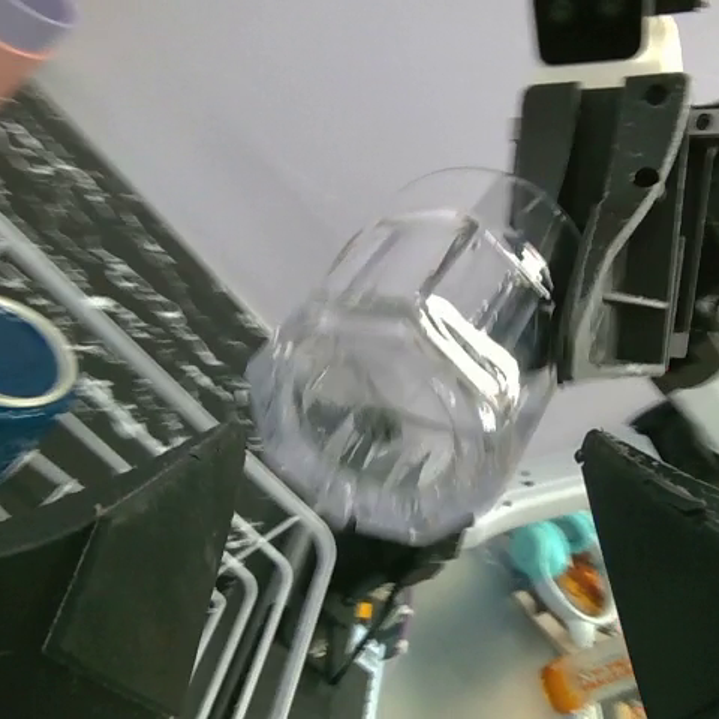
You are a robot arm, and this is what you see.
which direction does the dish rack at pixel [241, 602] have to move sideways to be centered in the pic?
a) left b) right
b)

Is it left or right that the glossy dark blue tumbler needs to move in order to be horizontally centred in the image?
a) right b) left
a)

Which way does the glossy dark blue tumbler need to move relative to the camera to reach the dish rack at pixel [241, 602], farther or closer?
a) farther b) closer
a)

